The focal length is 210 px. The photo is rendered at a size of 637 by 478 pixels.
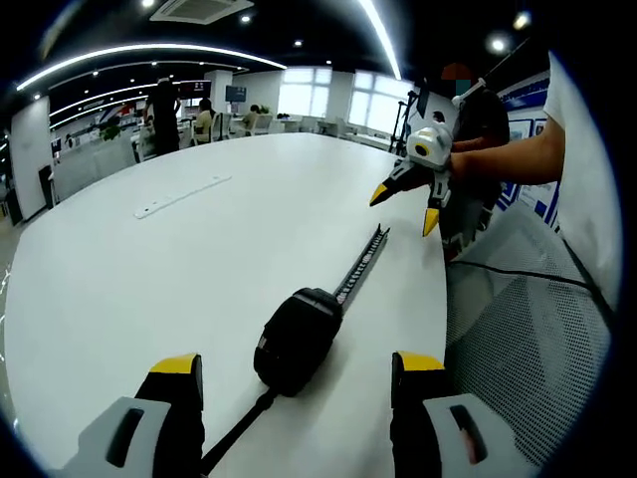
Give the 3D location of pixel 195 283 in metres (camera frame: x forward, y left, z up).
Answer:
(0.243, 0.144, -0.040)

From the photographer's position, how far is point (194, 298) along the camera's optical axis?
0.740 ft

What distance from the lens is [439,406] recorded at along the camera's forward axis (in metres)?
0.049

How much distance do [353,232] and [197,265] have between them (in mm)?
269

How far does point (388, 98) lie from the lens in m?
3.926

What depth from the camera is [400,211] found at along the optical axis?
19.25 inches

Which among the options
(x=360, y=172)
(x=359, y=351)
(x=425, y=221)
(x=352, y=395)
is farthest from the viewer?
(x=360, y=172)

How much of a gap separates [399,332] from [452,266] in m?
0.232

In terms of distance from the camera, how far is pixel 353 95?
4.337 m

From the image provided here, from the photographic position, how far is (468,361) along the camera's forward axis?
0.183 metres

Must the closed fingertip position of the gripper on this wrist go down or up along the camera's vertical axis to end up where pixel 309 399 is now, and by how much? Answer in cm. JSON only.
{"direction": "down", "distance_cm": 7.5}

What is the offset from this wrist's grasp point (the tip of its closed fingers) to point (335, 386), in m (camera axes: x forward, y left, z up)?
(0.053, -0.024, -0.069)

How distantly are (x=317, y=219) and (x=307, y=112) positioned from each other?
20.559ft

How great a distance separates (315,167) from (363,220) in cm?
35.6

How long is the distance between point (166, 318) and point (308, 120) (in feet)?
15.425

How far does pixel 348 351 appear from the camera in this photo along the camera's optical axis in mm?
200

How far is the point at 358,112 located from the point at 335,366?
19.527ft

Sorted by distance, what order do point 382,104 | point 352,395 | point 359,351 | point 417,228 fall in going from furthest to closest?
point 382,104
point 417,228
point 359,351
point 352,395

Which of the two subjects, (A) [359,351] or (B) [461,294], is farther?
(B) [461,294]

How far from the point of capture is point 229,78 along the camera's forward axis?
438.1cm

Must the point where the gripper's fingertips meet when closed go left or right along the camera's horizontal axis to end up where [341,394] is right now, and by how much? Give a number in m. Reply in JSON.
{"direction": "right", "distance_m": 0.029}

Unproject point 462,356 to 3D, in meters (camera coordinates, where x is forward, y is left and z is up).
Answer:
(0.200, -0.209, -0.140)

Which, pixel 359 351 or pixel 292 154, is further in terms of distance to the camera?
pixel 292 154

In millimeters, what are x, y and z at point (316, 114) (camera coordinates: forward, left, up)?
(5132, -258, 3979)

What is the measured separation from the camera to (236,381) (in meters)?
0.160

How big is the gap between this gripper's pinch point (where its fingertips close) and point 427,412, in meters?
0.077

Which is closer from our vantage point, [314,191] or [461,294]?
[461,294]
